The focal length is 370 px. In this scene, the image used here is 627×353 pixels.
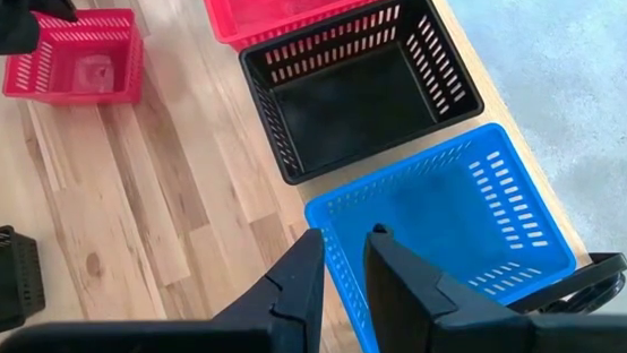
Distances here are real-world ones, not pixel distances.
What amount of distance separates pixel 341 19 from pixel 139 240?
0.349 meters

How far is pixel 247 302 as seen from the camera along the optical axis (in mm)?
63

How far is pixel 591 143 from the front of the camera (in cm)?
134.1

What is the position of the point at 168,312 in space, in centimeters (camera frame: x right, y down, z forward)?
(-17.5, 16.4, 43.4)

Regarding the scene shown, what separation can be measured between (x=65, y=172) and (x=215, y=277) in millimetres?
242

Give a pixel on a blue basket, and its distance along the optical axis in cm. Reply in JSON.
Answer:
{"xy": [452, 231], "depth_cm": 30.3}

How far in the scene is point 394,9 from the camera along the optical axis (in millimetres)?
323

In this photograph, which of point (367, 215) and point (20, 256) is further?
point (20, 256)

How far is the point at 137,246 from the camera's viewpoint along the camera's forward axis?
1.476 ft

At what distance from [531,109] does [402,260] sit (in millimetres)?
1528

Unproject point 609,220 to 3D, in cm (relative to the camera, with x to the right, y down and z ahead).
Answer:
(103.8, 15.3, 128.9)

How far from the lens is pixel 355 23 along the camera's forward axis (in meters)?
0.320

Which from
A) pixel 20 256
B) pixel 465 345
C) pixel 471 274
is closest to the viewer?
pixel 465 345

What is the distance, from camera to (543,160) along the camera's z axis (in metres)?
1.329

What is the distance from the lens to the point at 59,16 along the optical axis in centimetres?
38.3

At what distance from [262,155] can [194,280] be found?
0.571 ft

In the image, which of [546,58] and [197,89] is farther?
[546,58]

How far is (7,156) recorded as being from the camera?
1.554 feet
